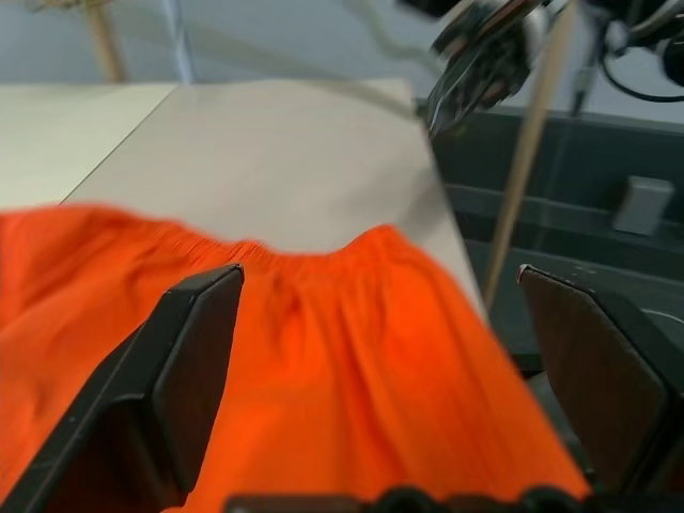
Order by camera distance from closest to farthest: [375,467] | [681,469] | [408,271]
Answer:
[681,469] < [375,467] < [408,271]

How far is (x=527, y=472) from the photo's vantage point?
0.18m

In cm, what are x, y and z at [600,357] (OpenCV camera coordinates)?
(4.7, 1.8, 7.5)

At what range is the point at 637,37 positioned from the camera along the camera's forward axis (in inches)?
12.06

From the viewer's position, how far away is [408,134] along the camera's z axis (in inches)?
20.03

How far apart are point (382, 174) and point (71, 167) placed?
343 mm

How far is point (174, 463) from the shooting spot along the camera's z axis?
0.07 meters

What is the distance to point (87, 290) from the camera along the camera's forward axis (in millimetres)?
257

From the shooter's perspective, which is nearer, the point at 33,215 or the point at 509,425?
the point at 509,425

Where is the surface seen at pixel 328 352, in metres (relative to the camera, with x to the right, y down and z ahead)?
(-0.006, 0.050, 0.229)

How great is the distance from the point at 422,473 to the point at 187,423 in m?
0.14

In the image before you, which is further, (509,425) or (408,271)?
(408,271)

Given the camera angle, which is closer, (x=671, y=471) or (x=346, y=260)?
(x=671, y=471)

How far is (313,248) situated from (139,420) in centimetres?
28.3

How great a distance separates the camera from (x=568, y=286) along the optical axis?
0.277 ft

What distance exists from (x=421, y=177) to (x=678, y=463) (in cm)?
38.3

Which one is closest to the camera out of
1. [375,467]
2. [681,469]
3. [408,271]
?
[681,469]

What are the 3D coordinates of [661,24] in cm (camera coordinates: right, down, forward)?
(22.5, -16.6, 29.2)

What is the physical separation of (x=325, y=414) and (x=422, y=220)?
0.21 m

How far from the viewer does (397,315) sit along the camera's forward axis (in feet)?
0.83

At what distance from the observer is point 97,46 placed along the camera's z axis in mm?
690

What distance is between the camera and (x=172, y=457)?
66 mm

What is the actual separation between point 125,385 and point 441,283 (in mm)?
229
